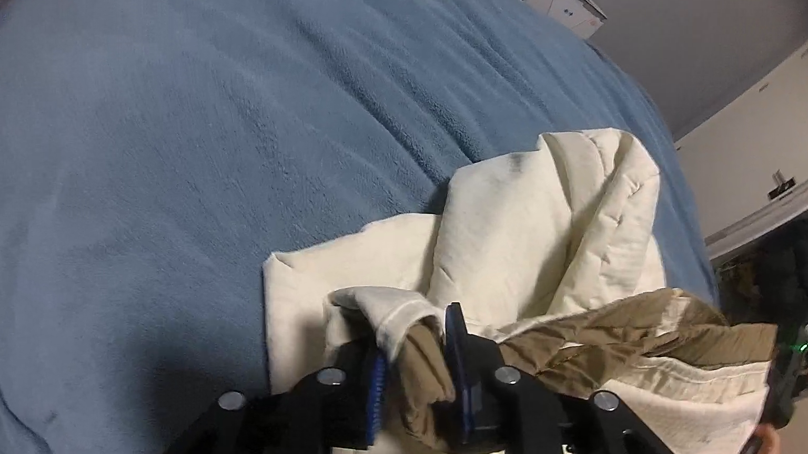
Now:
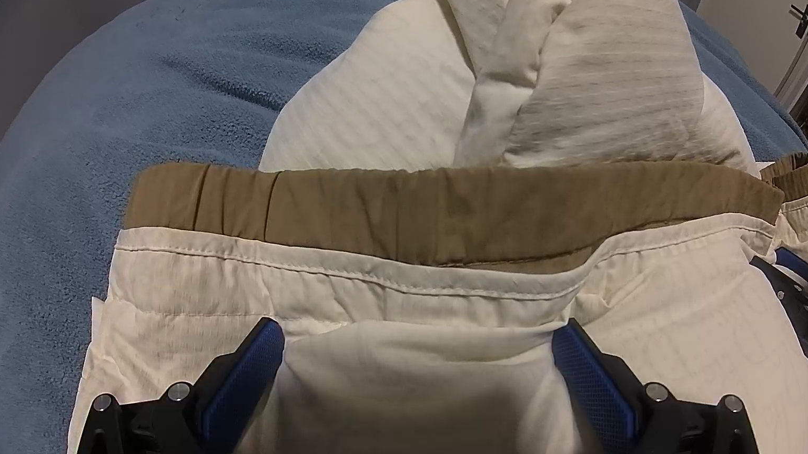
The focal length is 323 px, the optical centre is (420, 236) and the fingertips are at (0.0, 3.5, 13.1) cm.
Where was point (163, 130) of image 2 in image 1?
[323, 120]
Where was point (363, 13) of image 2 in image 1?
[473, 89]
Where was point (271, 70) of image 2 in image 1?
[411, 113]
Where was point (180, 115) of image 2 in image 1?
[336, 114]
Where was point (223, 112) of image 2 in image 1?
[376, 135]
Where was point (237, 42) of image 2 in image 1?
[378, 60]
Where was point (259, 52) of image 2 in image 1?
[399, 87]
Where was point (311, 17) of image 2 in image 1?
[434, 67]
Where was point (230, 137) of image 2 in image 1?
[395, 173]
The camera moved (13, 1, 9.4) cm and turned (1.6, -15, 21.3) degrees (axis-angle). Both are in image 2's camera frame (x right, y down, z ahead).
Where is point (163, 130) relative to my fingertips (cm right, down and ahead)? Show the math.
Same point in image 1: (323, 120)
Lens distortion: too large to triangulate
Estimated depth ≈ 15.7 cm
Right of the camera ≈ -17.2 cm
Down from the camera ≈ -7.2 cm
Offset = (right, down, depth) − fingertips = (-17.2, -7.2, 15.7) − (0.0, 3.5, 13.1) = (-17.2, -10.7, 2.6) cm
Is that point where the fingertips would close? no
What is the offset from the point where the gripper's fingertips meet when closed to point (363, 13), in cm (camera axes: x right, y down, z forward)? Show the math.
Same point in image 1: (473, 89)
Lens distortion: too large to triangulate
Estimated depth ≈ 22.8 cm
Right of the camera ≈ -4.9 cm
Down from the camera ≈ -19.4 cm
Offset = (right, down, depth) − fingertips = (-4.9, -19.4, 22.8) − (0.0, 3.5, 13.1) = (-4.9, -22.9, 9.7) cm
Is that point where the fingertips would close? no
